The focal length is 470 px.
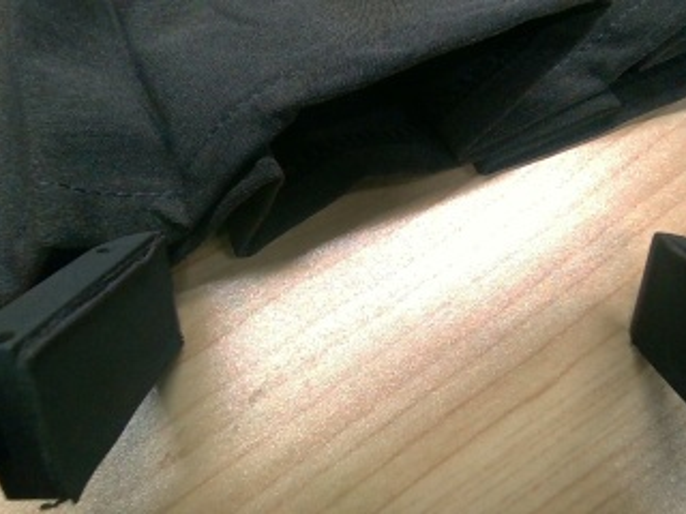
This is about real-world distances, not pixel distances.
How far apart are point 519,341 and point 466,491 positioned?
0.128 feet

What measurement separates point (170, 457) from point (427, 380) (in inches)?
2.59

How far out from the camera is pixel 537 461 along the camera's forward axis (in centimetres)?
11.1

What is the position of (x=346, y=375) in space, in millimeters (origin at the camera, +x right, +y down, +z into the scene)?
(1, 30, 118)

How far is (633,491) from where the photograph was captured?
10.8 cm

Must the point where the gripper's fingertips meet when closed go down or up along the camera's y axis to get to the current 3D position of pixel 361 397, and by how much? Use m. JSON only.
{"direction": "down", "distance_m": 0.033}

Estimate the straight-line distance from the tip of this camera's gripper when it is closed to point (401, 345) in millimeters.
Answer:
22

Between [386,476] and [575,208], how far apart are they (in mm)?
87

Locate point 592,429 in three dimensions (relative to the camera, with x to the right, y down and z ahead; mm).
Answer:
(62, 43, 111)

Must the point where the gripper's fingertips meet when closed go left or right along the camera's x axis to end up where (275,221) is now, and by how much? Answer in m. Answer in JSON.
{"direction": "left", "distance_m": 0.035}

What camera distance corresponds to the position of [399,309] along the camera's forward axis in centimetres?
12.1

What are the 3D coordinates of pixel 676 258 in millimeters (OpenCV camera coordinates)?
(60, 0, 79)

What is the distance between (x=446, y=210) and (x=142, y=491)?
10.4 centimetres

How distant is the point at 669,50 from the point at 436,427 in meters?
0.126

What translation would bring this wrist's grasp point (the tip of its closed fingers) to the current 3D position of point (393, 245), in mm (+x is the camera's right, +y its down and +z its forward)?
(-4, -5, 14)

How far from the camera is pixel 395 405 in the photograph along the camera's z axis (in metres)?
0.116

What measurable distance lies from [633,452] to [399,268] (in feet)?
0.242

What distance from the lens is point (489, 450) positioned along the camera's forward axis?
0.367 ft

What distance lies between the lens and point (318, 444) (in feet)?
0.376

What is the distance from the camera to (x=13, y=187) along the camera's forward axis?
0.330 ft

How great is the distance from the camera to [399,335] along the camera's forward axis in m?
0.119

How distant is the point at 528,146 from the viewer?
12.6 cm
